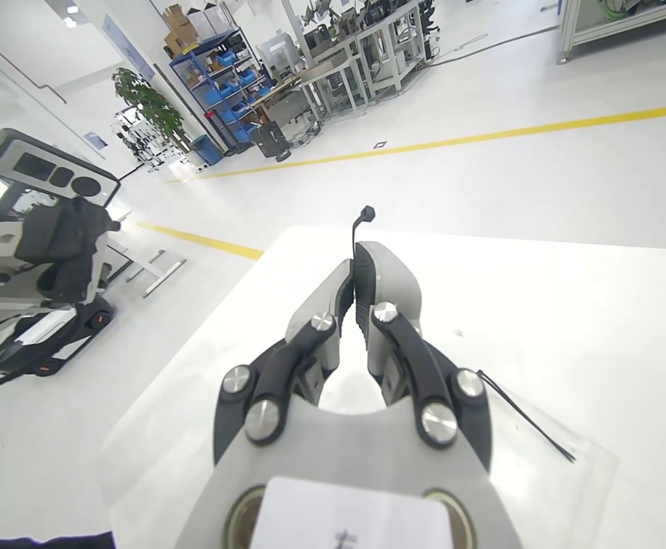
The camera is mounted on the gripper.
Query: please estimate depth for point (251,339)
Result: 1.5 ft
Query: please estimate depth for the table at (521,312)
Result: 1.0 ft
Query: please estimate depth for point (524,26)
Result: 10.2 ft
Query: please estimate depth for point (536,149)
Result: 4.9 ft
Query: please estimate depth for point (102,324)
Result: 6.9 ft
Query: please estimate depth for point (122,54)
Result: 13.3 ft
